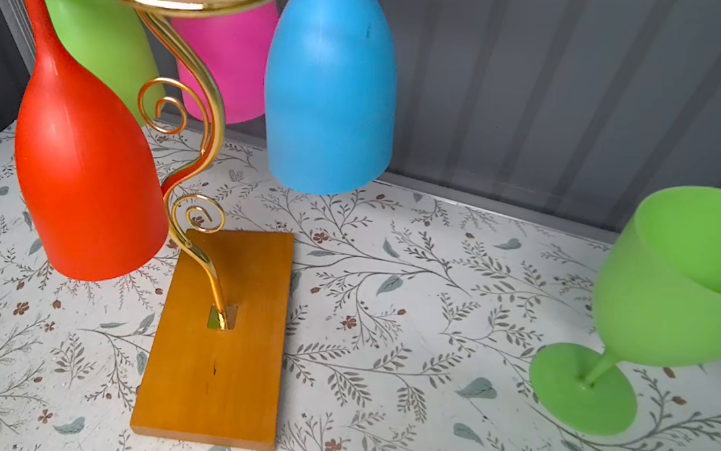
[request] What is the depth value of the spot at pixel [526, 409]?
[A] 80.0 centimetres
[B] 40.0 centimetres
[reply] B
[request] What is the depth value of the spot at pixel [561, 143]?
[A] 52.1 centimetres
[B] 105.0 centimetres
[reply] A
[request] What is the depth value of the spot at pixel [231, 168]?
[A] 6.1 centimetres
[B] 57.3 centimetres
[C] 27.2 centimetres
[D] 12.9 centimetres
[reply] B
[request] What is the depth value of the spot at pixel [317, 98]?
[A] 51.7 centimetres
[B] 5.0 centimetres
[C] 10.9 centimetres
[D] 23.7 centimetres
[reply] D
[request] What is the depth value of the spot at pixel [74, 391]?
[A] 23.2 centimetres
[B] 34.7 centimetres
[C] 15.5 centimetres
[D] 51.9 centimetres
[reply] B
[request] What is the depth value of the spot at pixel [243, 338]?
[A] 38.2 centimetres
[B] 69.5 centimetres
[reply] A
